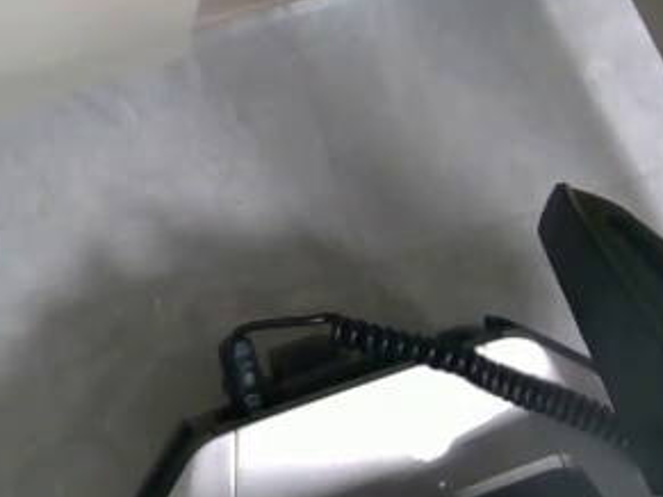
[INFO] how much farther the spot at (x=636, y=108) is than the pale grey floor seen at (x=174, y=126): 5.0 in.
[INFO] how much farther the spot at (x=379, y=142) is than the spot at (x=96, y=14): 12.3 in.
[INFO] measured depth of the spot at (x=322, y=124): 28.1 in.
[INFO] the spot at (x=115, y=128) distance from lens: 25.7 in.
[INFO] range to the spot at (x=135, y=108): 25.8 in.
